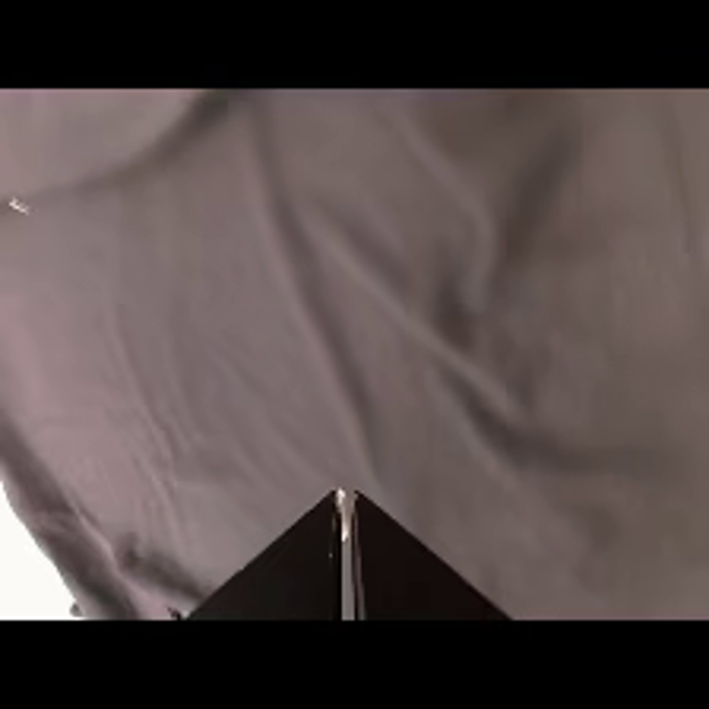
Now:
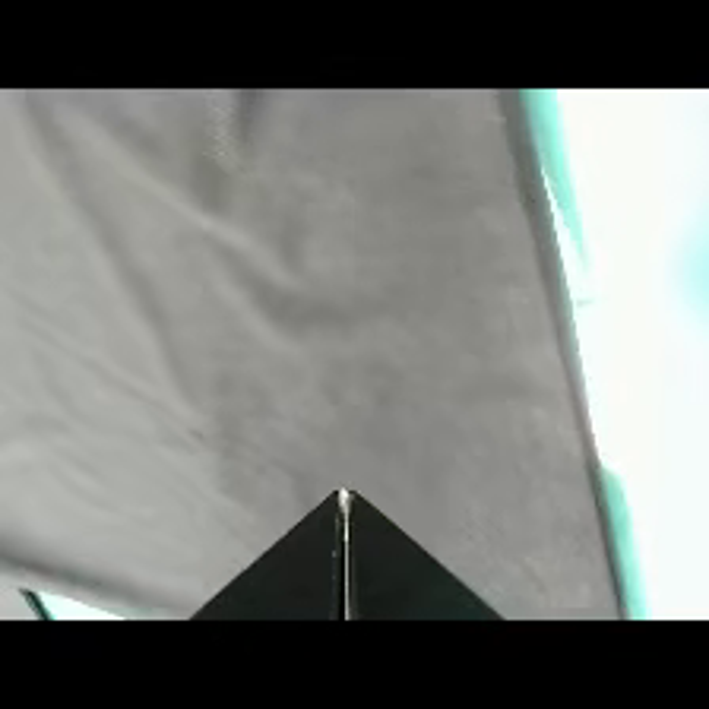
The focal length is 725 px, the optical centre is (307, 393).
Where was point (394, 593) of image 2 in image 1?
on the gripper
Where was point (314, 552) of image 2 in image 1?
on the gripper
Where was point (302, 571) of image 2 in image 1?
on the gripper
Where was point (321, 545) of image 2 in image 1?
on the gripper
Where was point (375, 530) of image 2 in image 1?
on the gripper
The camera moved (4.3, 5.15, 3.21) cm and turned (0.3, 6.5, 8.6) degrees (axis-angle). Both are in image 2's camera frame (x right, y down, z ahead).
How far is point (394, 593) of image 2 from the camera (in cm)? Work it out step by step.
Same point in image 1: it moves with the camera, so can't triangulate
Depth ~ 11.3 cm
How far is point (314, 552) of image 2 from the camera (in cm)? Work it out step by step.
Same point in image 1: it moves with the camera, so can't triangulate
Depth ~ 13.0 cm
